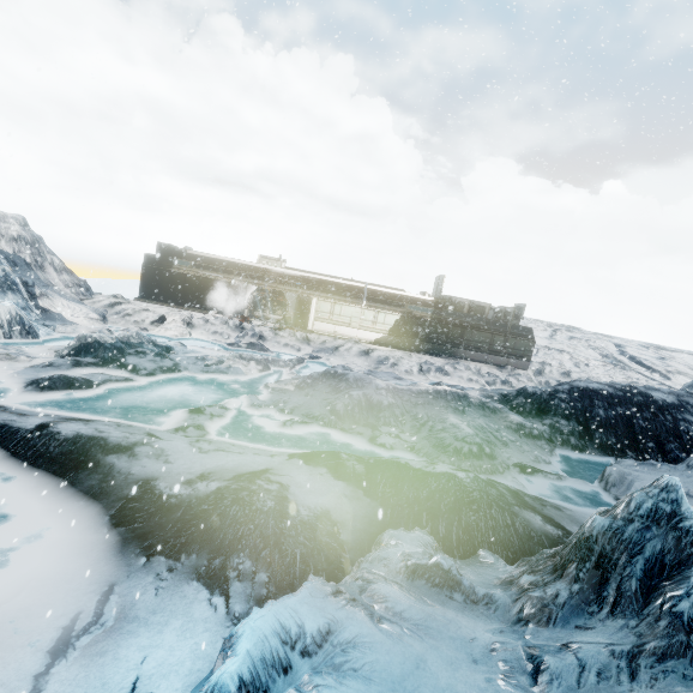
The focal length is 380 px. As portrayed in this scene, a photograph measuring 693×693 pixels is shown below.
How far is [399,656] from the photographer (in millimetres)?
4502

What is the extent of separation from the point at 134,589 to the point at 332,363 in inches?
786

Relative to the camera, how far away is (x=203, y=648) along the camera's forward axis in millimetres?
4924

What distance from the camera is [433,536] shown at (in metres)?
7.74

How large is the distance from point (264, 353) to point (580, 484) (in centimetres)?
1819

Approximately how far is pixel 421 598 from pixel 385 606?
566mm

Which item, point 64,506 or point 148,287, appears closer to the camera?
point 64,506

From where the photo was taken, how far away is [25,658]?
4511 millimetres

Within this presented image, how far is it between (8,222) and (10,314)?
1167cm

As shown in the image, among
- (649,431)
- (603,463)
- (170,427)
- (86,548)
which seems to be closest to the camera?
(86,548)

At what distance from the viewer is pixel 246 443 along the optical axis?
11.6 meters

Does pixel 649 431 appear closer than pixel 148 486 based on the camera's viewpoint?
No

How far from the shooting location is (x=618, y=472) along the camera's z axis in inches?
523

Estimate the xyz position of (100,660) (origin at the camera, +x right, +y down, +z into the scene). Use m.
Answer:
(-3.03, 3.86, 4.60)

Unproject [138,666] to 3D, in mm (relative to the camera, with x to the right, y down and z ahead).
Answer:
(-2551, 3924, 4587)

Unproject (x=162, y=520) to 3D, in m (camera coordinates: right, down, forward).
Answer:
(-3.38, 3.21, 6.93)

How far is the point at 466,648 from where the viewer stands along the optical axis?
4600mm

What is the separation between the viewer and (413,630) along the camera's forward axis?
16.2 feet

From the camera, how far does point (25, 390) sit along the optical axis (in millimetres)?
11904

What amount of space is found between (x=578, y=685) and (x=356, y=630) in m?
2.45

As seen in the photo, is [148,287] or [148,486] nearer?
[148,486]

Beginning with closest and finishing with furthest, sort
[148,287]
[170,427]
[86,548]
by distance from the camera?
[86,548], [170,427], [148,287]

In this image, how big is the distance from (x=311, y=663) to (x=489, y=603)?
2487 millimetres
